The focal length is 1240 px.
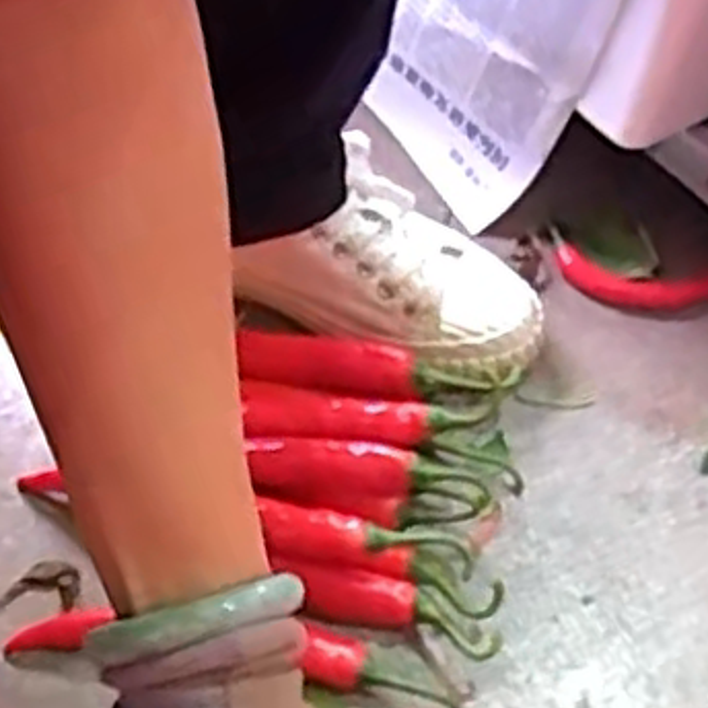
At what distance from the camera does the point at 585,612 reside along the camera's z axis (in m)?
0.54

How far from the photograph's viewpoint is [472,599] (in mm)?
528

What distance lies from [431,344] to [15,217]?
27.5 cm

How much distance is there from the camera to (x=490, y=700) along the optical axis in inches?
20.07

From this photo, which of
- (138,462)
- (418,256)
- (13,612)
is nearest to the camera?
(138,462)

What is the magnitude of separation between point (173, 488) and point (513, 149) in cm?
35.3

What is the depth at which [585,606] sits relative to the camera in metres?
0.54

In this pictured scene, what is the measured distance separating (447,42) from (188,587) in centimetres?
38.4

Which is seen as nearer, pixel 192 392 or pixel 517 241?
pixel 192 392

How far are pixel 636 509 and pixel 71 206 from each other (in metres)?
0.33

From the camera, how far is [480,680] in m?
0.51

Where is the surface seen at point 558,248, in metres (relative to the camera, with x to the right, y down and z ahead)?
(0.109, -0.056, 0.655)

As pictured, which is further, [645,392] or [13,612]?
[645,392]

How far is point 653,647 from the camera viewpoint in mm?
527

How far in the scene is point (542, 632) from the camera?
1.735ft

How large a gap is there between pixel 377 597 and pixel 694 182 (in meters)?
0.28

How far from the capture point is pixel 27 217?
0.34 meters

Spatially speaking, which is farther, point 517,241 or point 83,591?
point 517,241

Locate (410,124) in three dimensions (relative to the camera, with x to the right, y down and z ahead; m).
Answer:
(0.032, -0.130, 0.694)

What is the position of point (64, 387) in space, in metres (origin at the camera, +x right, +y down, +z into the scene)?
(-0.084, 0.010, 0.361)

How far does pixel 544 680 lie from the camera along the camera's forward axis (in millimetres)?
517

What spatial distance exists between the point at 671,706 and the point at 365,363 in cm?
19.4

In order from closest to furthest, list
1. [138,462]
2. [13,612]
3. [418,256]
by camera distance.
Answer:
1. [138,462]
2. [13,612]
3. [418,256]
